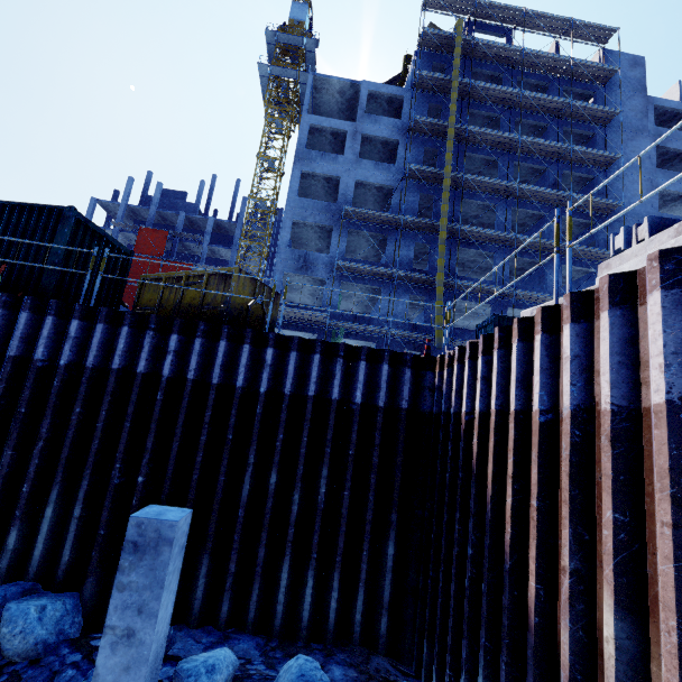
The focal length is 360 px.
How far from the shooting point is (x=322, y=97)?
30.2 meters

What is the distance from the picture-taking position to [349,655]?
20.6 ft

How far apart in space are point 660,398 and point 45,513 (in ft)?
30.4

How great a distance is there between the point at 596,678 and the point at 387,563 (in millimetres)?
4448

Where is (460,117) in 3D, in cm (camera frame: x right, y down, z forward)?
(933, -1741, 2827)

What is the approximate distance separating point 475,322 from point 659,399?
30.2 metres

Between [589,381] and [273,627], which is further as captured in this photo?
[273,627]

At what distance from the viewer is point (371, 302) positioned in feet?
97.8

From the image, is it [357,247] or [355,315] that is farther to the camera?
[357,247]

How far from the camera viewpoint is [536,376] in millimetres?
4195

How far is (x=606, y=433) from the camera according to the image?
3.09 meters

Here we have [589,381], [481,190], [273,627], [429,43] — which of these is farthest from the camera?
[429,43]

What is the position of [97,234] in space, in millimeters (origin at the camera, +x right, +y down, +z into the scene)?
(-6620, -2868, 9855)

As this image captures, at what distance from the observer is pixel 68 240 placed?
9.00m

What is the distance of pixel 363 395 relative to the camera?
7647 millimetres

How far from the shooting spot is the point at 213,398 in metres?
7.32

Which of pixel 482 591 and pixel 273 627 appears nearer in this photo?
pixel 482 591

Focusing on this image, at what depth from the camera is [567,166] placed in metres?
28.5

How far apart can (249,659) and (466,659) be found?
349 cm

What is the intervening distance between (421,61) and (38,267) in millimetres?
32419

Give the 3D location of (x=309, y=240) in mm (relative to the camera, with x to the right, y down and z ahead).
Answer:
(-2577, -8123, 29341)

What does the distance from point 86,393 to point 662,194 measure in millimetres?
41534

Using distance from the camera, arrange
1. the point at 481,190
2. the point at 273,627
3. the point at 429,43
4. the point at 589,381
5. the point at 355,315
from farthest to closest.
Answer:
the point at 429,43 > the point at 481,190 > the point at 355,315 > the point at 273,627 > the point at 589,381
